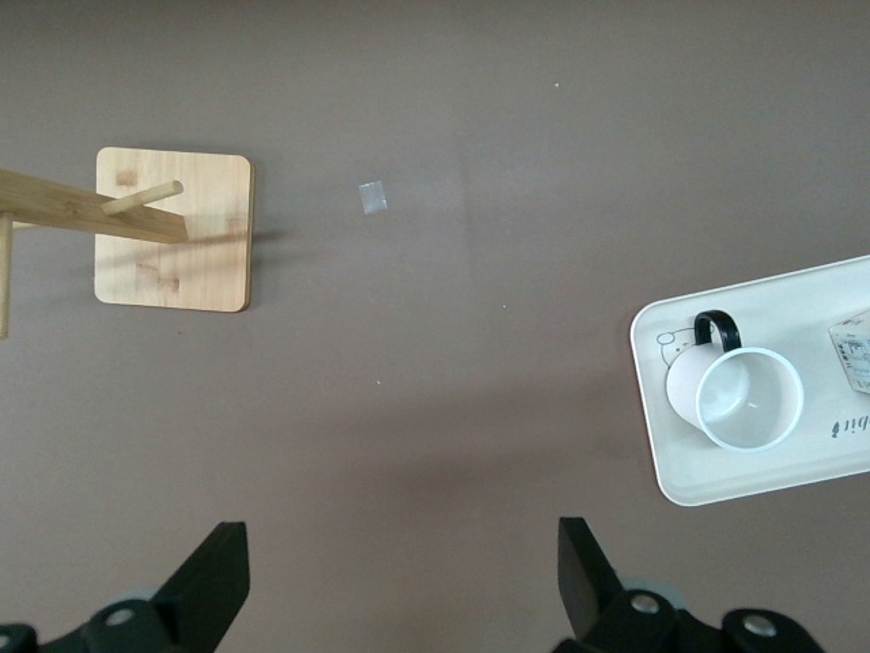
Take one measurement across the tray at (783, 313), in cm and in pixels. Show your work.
True size ≈ 21.7 cm
Edge pixels: (746, 282), (786, 485)
Size in the image = √((786 - 746)² + (485 - 282)²) = 207 px
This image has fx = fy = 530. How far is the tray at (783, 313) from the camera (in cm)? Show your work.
Distance from the camera = focal length · true size / size in the image = 530 · 21.7 / 207 = 55.6 cm
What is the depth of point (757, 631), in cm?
9.3
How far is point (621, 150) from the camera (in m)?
0.529
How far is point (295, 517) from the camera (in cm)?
56.9
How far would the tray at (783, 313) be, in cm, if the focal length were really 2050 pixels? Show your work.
Distance from the camera = focal length · true size / size in the image = 2050 · 21.7 / 207 = 214.9 cm
